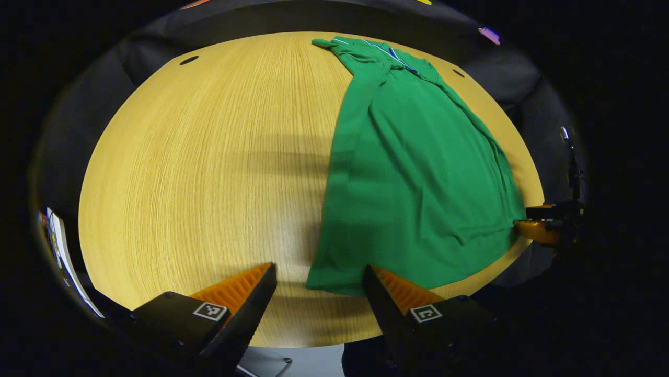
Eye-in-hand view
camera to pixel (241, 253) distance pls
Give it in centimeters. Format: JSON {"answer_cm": 11.6}
